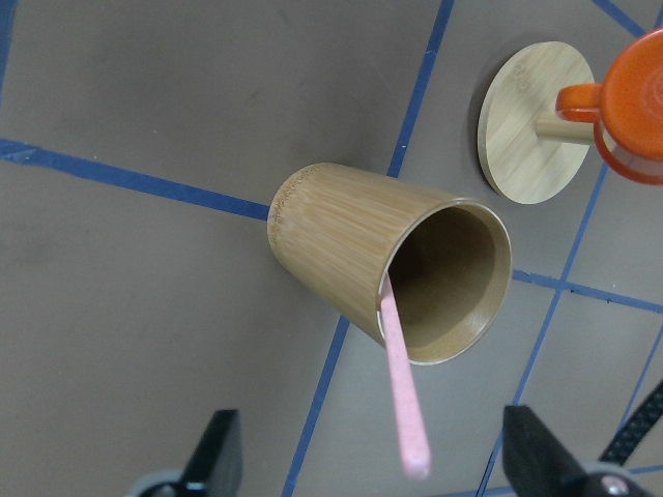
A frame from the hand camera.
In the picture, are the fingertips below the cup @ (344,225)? yes
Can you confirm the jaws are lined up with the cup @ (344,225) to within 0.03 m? no
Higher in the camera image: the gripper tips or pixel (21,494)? the gripper tips
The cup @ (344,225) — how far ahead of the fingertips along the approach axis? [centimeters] 8.0
